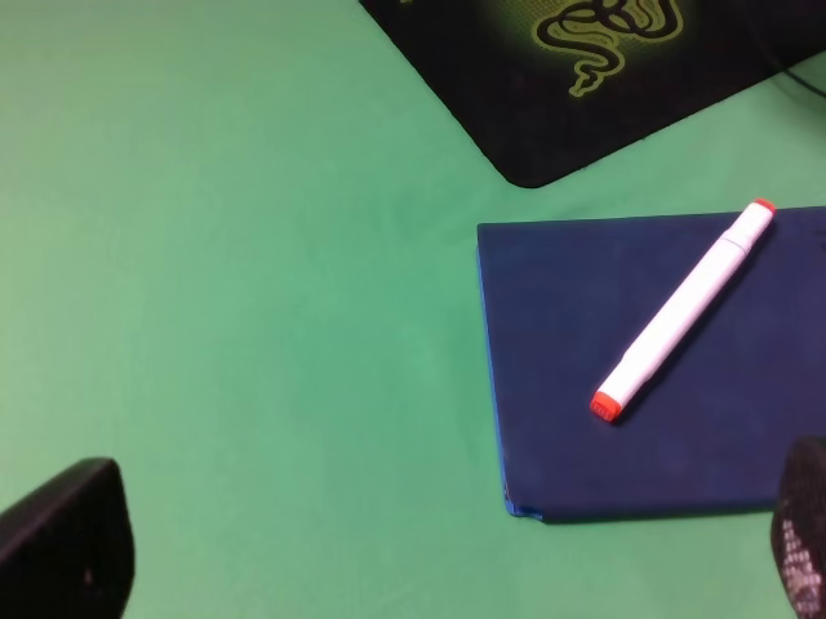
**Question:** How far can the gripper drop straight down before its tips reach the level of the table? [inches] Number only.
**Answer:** 9.1

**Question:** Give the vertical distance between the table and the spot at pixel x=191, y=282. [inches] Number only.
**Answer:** 0.0

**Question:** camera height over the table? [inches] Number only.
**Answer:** 13.9

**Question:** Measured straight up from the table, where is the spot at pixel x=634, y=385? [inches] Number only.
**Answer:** 0.9

